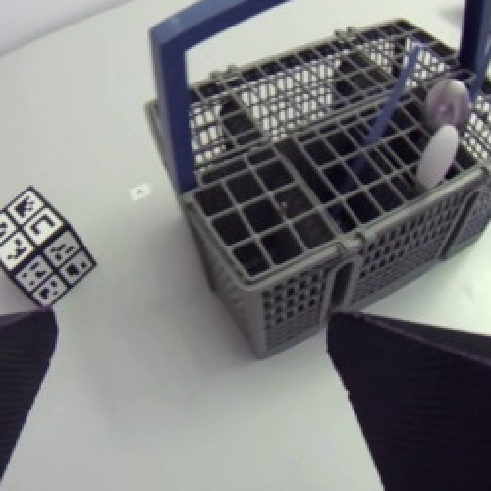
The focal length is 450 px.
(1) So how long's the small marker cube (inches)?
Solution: ~3.2 inches
